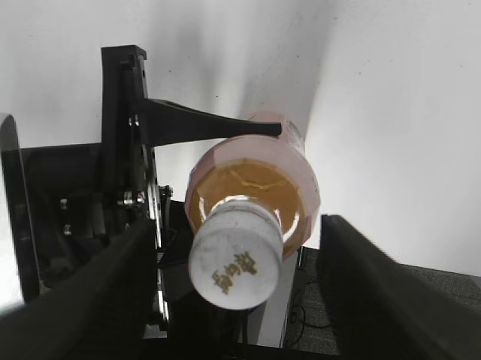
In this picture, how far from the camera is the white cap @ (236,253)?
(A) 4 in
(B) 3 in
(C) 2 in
A
